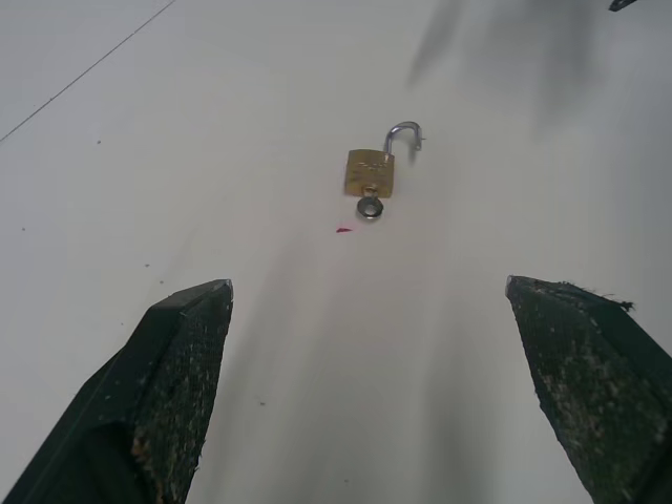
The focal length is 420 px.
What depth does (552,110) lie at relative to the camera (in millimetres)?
229

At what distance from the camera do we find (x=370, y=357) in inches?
6.27

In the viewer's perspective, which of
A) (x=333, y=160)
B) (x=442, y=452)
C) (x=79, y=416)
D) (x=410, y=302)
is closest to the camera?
(x=79, y=416)

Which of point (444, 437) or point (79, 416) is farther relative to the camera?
point (444, 437)

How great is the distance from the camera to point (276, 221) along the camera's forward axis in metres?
0.199

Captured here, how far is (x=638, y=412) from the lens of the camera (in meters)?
0.061

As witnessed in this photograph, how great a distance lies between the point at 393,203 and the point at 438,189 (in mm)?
24

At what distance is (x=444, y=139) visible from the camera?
22.1 cm

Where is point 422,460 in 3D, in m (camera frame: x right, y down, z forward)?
(0.029, 0.070, 0.138)

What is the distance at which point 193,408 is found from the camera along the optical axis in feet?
0.246

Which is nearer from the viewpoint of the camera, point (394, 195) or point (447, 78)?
point (394, 195)

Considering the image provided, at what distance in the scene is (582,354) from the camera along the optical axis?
72 millimetres

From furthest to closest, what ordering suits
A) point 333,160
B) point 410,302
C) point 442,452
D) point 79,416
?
1. point 333,160
2. point 410,302
3. point 442,452
4. point 79,416

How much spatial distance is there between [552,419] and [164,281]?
0.521ft

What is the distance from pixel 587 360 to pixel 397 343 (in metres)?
0.094

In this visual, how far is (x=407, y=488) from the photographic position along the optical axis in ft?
0.439

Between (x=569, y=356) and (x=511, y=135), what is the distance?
0.173 metres

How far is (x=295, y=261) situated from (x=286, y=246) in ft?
0.033

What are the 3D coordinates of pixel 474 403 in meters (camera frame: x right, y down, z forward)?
(0.049, 0.053, 0.145)

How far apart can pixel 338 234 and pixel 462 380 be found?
0.083 meters

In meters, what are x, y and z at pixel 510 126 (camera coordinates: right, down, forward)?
(0.095, -0.070, 0.224)

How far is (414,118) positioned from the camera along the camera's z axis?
23.2cm

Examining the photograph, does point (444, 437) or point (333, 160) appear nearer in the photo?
point (444, 437)
